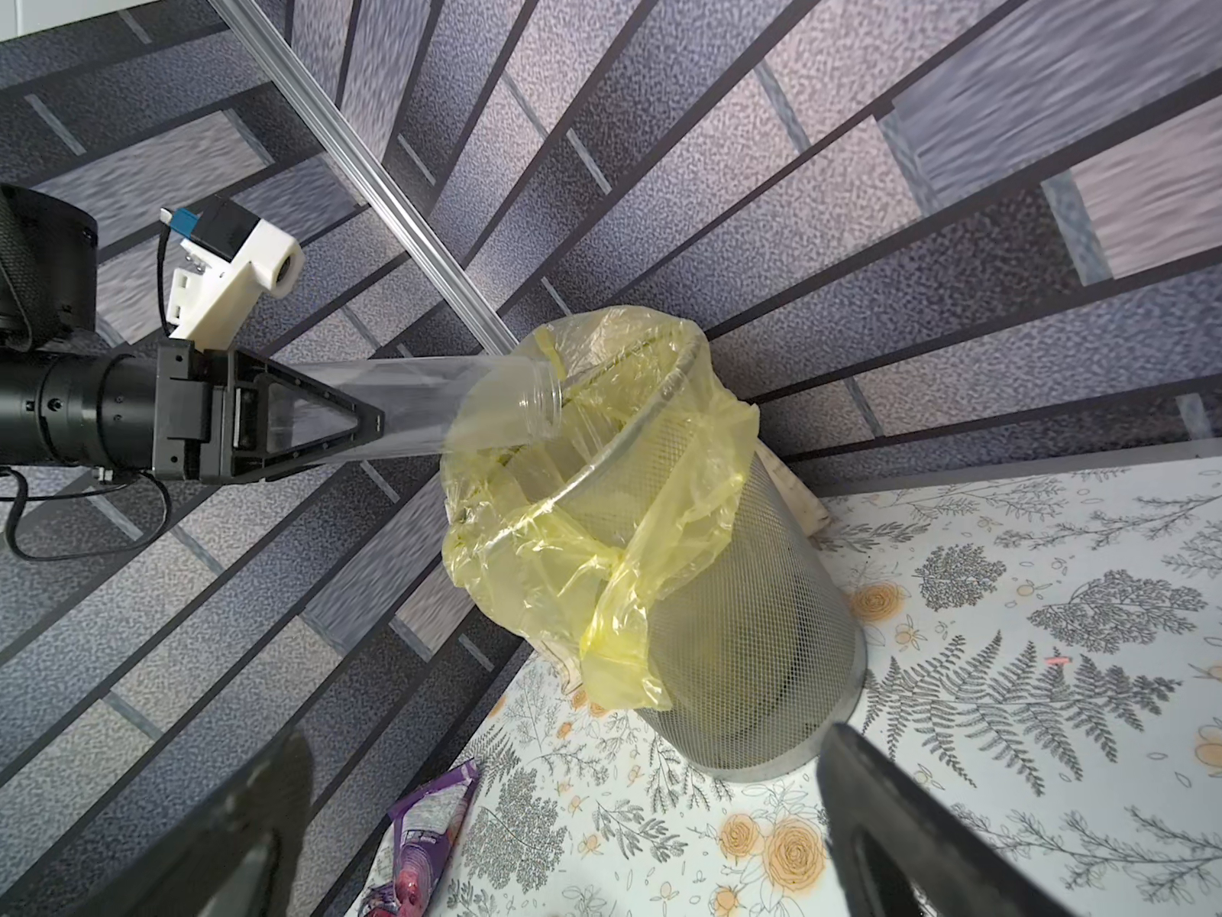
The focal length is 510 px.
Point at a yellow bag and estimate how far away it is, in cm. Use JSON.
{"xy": [589, 520], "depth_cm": 28.8}
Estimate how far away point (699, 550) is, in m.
0.283
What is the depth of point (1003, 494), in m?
0.423
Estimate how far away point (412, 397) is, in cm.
31.3
